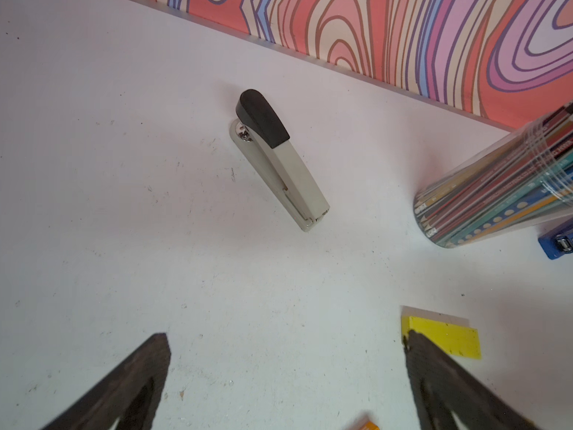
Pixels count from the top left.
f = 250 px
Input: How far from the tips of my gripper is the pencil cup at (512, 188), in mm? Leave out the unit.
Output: 250
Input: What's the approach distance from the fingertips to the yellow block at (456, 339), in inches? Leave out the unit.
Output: 4.4
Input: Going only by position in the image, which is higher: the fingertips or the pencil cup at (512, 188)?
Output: The pencil cup at (512, 188).
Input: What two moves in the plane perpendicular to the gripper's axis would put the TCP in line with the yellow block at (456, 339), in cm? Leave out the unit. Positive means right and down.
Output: (18.1, 14.7)
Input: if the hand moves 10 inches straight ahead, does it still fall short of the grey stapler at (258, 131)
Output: Nope.
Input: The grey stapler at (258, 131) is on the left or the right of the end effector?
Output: left
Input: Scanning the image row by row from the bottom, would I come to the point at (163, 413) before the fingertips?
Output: Yep.
